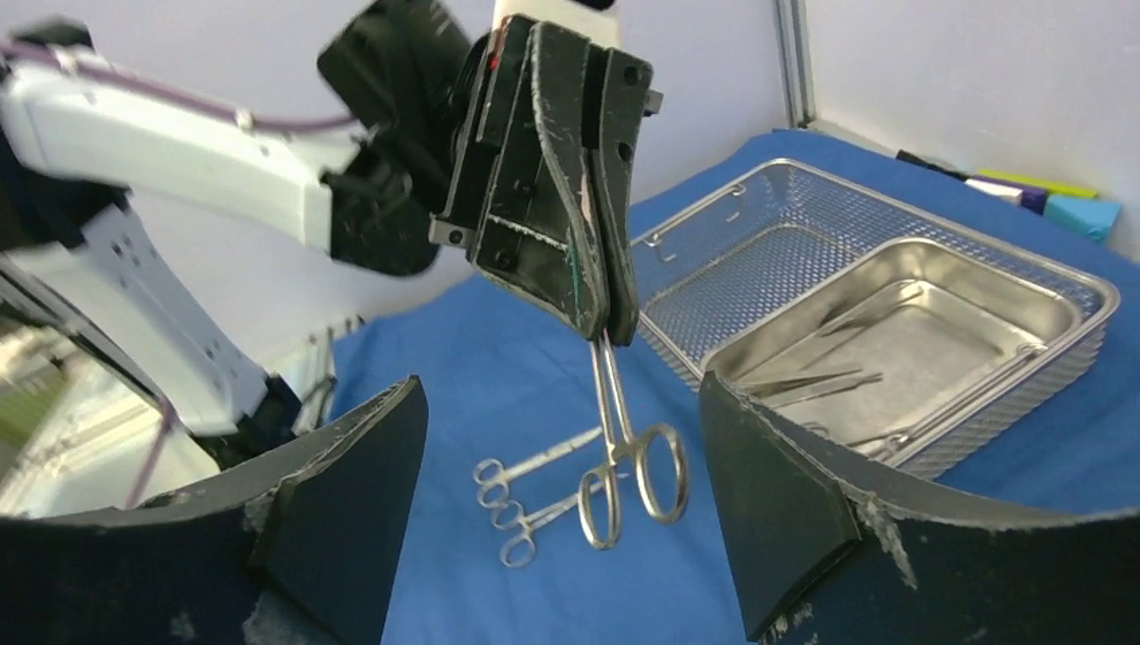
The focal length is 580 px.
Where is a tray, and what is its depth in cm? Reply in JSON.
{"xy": [797, 254], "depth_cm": 62.2}
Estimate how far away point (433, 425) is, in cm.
62.5
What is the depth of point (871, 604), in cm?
6.5
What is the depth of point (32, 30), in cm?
34.0
